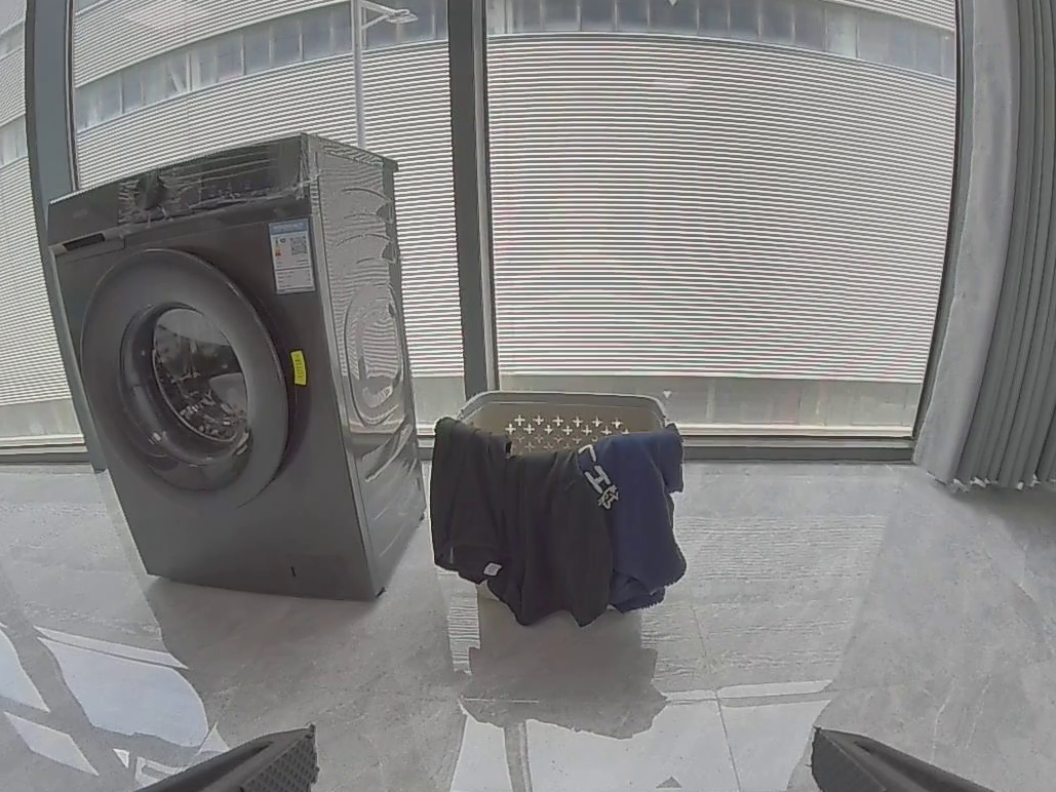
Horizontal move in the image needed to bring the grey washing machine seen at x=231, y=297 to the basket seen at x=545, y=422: right.
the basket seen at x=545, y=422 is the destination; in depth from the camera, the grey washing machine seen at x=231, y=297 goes farther
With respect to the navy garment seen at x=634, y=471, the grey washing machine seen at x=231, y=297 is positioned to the left in the frame.
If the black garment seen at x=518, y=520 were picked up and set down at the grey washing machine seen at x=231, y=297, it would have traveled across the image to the left.
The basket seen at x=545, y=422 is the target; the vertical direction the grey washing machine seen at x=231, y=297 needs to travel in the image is down.
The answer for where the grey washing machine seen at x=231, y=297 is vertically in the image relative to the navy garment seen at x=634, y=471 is up.
